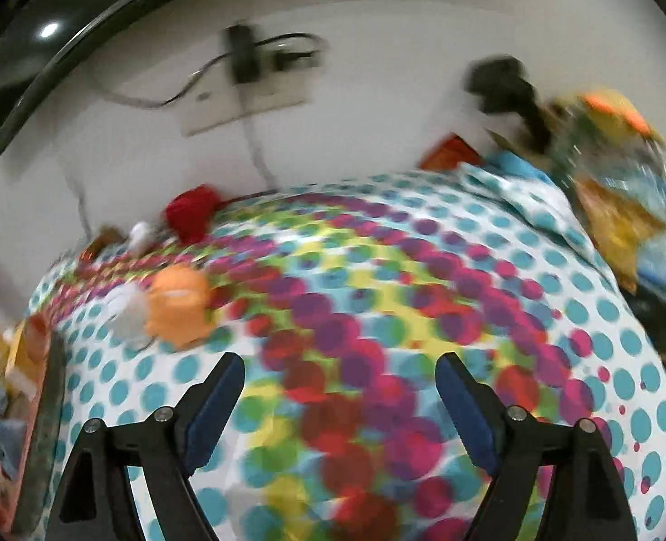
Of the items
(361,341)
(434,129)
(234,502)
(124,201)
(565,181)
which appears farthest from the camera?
(124,201)

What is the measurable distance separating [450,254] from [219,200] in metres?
0.31

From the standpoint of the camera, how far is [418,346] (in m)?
0.16

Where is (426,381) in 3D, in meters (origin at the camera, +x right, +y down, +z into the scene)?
(0.053, 0.063, 0.143)

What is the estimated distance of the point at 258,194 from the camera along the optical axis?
377 mm

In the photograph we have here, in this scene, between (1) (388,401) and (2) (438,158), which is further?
(2) (438,158)

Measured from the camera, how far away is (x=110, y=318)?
17.0cm

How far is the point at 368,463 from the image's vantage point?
114 millimetres

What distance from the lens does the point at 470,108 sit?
11.87 inches

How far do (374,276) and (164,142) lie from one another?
1.120 feet

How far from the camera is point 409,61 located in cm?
26.5

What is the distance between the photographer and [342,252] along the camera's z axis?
0.806 feet

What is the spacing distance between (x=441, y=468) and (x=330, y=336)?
4.22 inches

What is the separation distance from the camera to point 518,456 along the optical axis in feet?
0.15

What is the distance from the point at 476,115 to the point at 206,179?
390 millimetres

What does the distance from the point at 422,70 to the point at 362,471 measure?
1.309 ft

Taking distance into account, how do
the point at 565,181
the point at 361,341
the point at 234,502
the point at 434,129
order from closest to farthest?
the point at 234,502 → the point at 361,341 → the point at 565,181 → the point at 434,129

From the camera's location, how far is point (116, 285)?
278 millimetres

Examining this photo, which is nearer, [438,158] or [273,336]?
[273,336]

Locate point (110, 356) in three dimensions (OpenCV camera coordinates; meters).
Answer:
(-0.211, 0.079, 0.192)

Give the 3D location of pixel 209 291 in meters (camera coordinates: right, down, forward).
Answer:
(-0.113, 0.018, 0.237)

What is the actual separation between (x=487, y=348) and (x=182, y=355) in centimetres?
21.4

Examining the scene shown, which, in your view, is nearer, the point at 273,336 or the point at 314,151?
the point at 273,336
